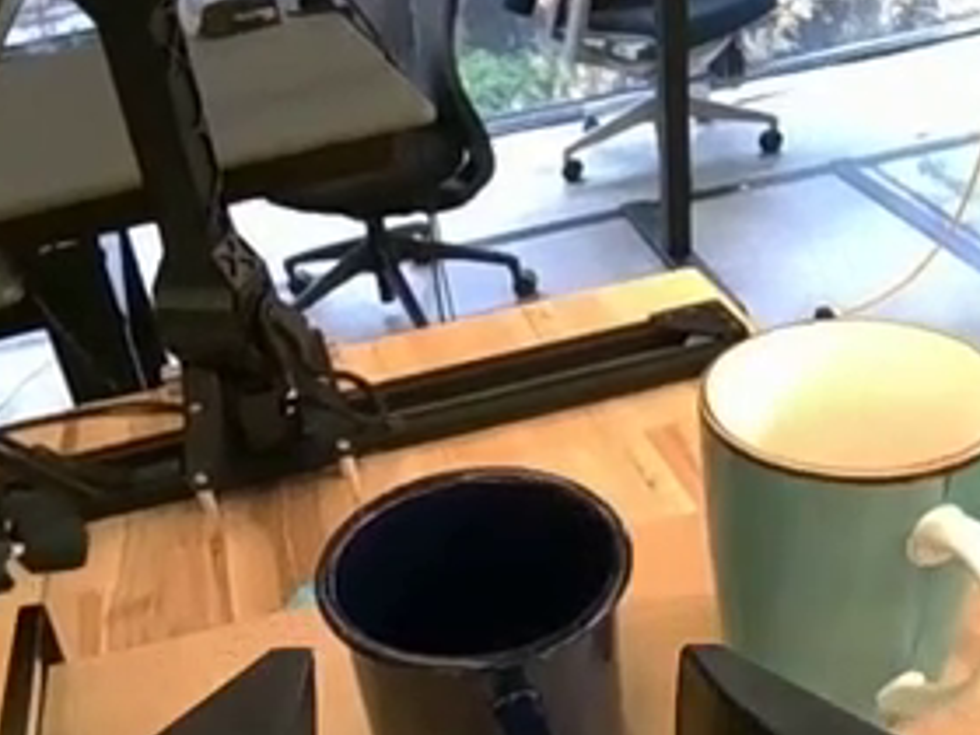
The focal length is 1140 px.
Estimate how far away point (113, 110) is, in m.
1.275
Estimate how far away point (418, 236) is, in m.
3.231
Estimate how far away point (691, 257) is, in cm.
320.2
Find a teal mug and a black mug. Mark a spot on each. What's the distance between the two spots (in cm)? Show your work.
Teal mug: pixel (859, 411), depth ≈ 34.8 cm
Black mug: pixel (477, 565), depth ≈ 41.5 cm
Difference in the image plane ≈ 12.4 cm
Depth difference = 41.5 − 34.8 = 6.7 cm
Straight-line distance = √(difference in the image plane² + depth difference²) = √(12.4² + 6.7²) = 14.1 cm
